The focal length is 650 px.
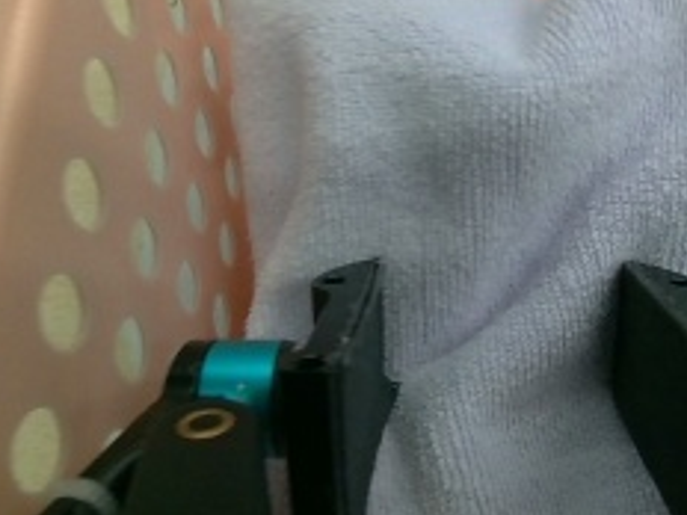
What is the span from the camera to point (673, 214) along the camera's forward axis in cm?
10.8

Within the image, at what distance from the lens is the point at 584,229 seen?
0.110m

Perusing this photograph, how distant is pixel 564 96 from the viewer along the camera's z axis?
0.119 m

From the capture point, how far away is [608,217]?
0.107 m

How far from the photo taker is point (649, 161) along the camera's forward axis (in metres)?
0.122

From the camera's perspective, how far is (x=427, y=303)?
12.1cm

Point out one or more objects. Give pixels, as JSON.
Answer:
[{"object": "basket wall", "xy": [31, 223]}]

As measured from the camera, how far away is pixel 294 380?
7.6cm

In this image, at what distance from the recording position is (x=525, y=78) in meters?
0.120
